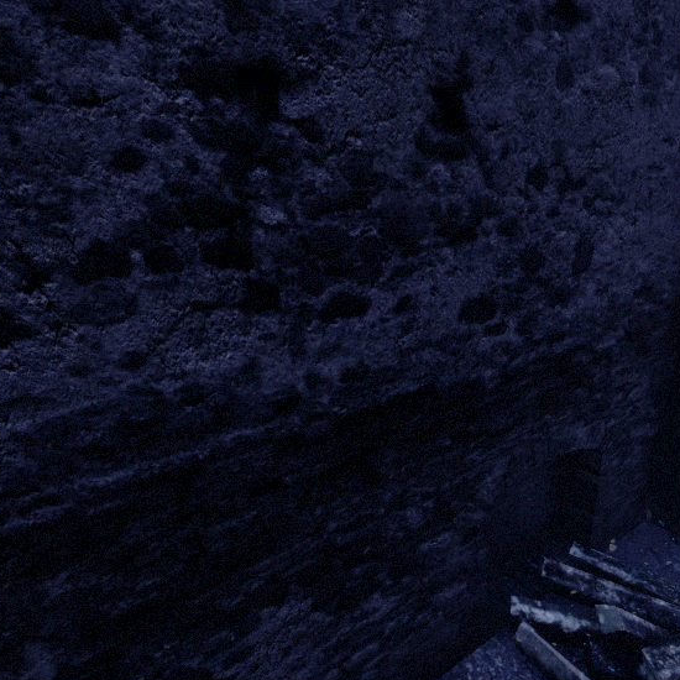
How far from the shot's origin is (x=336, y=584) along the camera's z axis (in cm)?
220

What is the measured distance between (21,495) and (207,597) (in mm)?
918

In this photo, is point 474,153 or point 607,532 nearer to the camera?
point 474,153

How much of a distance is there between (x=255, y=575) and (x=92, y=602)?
2.22 ft

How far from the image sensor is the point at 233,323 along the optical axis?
1.66m

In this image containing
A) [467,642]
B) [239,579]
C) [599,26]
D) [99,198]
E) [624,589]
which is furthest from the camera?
[624,589]

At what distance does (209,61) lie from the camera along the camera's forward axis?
4.82ft

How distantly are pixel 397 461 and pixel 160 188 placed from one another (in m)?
1.75

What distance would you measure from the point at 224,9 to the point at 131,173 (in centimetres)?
67

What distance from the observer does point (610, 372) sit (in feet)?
10.3

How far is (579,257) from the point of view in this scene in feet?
8.64

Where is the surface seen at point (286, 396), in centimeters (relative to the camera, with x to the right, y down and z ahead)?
(-24, 26, 182)

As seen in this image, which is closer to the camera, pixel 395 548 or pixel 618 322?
pixel 395 548

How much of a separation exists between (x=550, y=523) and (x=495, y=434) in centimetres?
211

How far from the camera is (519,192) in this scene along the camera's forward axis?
7.38 ft

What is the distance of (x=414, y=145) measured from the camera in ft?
6.17

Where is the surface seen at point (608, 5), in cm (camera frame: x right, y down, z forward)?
(155, -191, 228)

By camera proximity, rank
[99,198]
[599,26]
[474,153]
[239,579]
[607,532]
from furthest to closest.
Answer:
[607,532], [599,26], [474,153], [239,579], [99,198]

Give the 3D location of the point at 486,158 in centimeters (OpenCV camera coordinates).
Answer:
(77, -95, 209)

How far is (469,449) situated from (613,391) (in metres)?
1.68

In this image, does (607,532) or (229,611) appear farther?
(607,532)

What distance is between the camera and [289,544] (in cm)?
199

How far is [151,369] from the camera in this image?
61.4 inches
